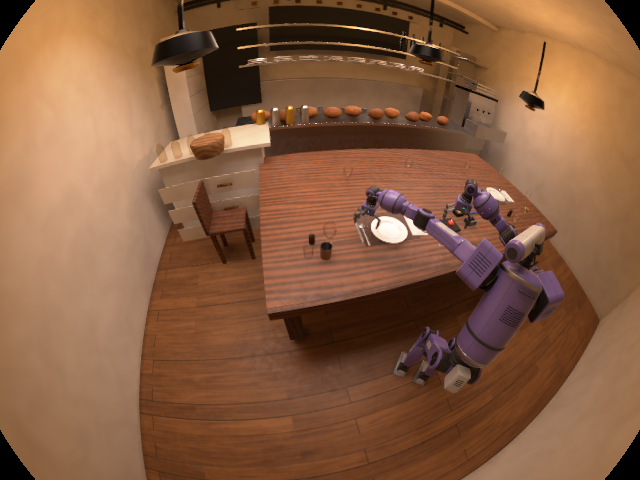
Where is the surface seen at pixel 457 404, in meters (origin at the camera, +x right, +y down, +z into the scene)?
(1.112, 1.330, 1.225)

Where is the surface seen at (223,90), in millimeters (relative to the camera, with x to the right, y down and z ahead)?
(-1744, -2702, 3166)

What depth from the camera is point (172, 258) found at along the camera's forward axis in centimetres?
221.9

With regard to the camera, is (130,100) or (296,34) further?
(296,34)

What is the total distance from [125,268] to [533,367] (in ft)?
13.529

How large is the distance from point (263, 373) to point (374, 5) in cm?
602.7

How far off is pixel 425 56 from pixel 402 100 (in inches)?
109.63

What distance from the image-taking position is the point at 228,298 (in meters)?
1.925

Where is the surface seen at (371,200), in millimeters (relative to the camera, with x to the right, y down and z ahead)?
(294, -226, 1245)

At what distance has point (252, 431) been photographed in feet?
3.760

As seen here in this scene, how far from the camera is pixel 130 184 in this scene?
66.09 inches

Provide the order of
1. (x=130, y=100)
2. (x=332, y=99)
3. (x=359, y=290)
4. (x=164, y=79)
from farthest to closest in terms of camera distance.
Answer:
(x=332, y=99)
(x=164, y=79)
(x=130, y=100)
(x=359, y=290)

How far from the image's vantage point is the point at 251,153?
205.8 cm

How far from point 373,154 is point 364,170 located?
43.7 centimetres

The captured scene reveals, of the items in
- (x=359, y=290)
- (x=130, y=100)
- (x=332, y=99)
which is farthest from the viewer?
(x=332, y=99)

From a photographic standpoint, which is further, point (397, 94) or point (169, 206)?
point (397, 94)

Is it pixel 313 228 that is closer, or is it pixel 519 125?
pixel 313 228

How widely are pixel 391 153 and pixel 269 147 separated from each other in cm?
151.7

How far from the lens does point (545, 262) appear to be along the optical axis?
2.205 metres

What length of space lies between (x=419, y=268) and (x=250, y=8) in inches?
193.33

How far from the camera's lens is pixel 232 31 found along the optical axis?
2400 millimetres

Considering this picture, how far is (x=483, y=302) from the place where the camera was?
0.701 metres

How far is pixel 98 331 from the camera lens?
3.200ft
